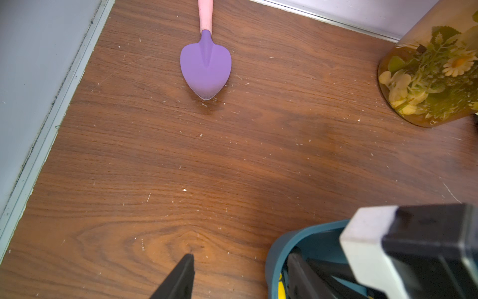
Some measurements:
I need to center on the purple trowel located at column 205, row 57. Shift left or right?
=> Left
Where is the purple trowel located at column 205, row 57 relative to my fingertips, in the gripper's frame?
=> Left: 50 millimeters, then up: 104 millimeters, then forward: 222 millimeters
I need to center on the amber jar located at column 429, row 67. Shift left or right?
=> Right
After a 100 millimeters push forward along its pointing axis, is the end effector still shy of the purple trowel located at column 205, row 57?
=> Yep
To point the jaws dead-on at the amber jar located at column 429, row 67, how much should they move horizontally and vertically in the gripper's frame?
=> Right: 255 millimeters, then up: 92 millimeters
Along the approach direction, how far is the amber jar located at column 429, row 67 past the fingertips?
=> Approx. 193 millimeters
